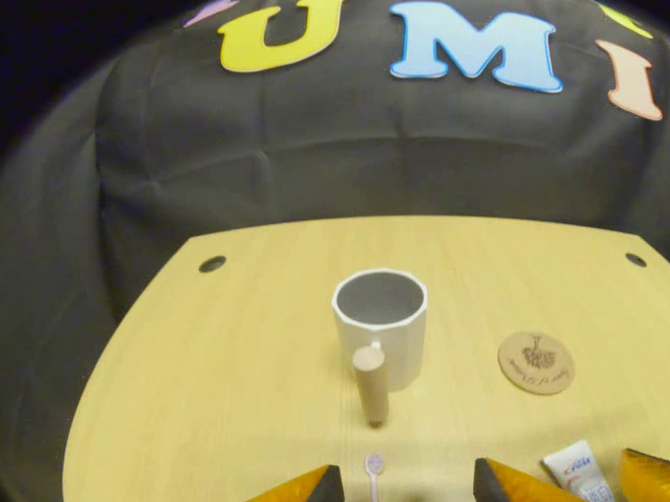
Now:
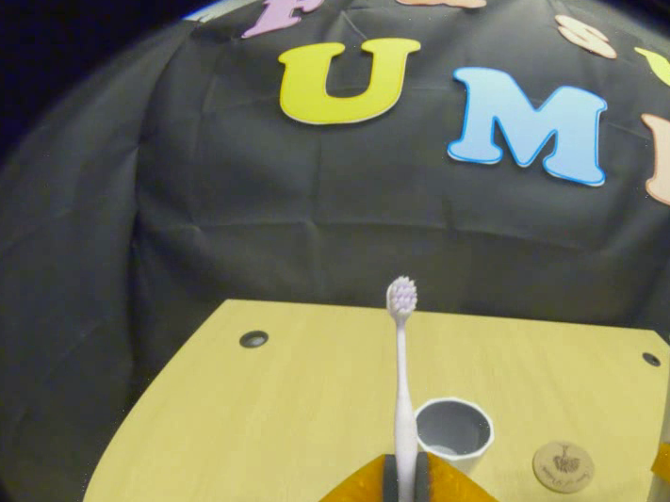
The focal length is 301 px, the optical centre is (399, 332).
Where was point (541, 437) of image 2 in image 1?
[508, 328]
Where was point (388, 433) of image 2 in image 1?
[334, 333]
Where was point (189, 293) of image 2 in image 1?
[159, 244]
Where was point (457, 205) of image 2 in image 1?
[404, 114]
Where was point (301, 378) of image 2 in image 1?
[253, 291]
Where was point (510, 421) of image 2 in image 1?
[473, 315]
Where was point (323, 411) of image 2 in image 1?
[271, 316]
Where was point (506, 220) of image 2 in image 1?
[458, 124]
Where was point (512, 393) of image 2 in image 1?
[475, 286]
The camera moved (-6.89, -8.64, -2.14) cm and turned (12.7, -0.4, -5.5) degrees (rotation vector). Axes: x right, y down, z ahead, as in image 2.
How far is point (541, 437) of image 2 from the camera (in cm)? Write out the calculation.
Match in image 1: (508, 328)
Lens distortion: too large to triangulate
Depth by eye: about 39.3 cm
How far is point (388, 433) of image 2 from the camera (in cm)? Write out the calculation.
Match in image 1: (334, 333)
Lens distortion: too large to triangulate
Depth by eye: about 39.6 cm
